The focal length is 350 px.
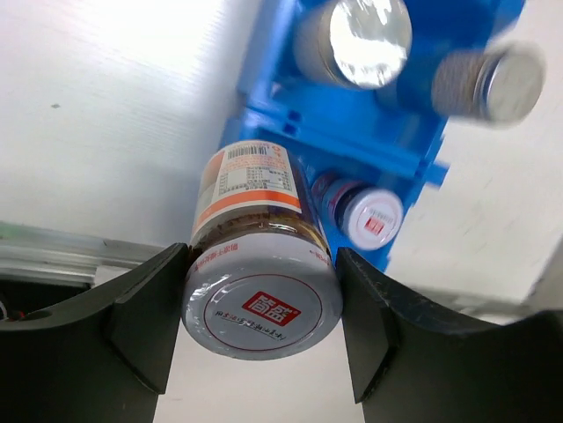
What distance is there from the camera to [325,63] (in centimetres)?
21.9

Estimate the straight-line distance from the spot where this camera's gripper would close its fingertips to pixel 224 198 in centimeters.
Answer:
2.9

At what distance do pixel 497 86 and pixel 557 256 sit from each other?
21.37 inches

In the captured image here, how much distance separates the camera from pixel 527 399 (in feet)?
0.13

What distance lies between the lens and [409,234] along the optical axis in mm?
492

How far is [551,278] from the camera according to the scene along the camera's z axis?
2.145ft

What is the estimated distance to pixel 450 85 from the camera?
28.9 centimetres

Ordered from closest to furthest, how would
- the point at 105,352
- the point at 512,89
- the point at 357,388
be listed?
the point at 105,352, the point at 357,388, the point at 512,89

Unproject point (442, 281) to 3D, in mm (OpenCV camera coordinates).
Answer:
(268, 107, 550)

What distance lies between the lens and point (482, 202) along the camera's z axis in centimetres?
51.8

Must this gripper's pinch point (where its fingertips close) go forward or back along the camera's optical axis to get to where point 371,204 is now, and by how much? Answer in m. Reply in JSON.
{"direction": "forward", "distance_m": 0.177}

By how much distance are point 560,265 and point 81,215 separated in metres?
0.80

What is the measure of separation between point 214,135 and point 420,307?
0.31 metres

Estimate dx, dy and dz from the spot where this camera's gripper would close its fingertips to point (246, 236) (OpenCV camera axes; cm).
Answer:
(-0.5, -0.9, -2.4)

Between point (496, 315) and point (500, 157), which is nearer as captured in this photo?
point (500, 157)

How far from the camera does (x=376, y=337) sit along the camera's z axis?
0.09 meters

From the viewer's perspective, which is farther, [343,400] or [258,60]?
[343,400]

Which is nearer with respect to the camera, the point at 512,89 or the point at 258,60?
the point at 258,60

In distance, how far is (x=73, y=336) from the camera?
6.5 centimetres

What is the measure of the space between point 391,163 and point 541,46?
0.34 metres

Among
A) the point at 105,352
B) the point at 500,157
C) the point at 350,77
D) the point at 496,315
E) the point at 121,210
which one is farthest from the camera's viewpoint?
the point at 496,315

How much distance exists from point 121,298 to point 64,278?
12.87 inches

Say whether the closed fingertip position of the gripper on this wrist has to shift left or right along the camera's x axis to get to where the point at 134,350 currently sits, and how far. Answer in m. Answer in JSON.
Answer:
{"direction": "left", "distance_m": 0.032}

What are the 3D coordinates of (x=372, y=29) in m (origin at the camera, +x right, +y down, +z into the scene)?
(0.060, -0.114, 0.211)

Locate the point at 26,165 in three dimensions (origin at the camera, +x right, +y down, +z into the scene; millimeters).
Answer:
(-225, -45, 310)

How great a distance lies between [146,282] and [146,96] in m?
0.27

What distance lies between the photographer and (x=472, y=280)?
0.57 m
